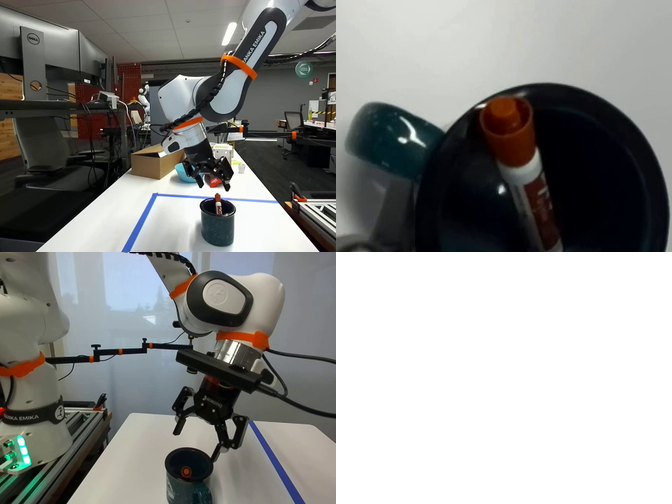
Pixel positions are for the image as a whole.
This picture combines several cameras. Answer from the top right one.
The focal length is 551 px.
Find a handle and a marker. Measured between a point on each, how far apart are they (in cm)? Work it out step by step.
Handle: pixel (391, 139), depth: about 21.7 cm
Marker: pixel (531, 189), depth: about 21.8 cm
Gap in the image plane: about 5.8 cm
Depth gap = 21.8 - 21.7 = 0.1 cm
Total distance = sqrt(gap in the image plane^2 + depth gap^2) = sqrt(5.8^2 + 0.1^2) = 5.8 cm
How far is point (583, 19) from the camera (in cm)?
30.5
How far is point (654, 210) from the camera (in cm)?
21.7
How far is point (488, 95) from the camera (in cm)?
29.3
